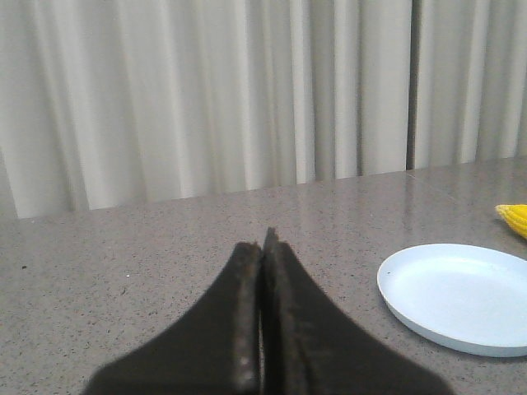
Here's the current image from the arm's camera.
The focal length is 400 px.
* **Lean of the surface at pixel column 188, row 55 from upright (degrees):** 1
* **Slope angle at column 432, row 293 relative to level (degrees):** 1
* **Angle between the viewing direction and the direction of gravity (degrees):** 69
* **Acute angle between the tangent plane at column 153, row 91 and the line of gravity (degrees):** 1
